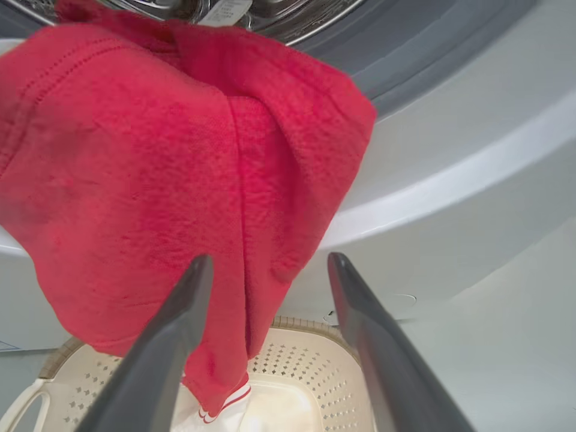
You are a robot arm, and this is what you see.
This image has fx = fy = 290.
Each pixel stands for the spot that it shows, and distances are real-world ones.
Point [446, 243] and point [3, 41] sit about 243 millimetres from each other.
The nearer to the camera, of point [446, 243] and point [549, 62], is point [549, 62].
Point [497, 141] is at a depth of 147 millimetres.
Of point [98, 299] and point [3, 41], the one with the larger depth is point [98, 299].
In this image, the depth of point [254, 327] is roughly 164 millimetres.
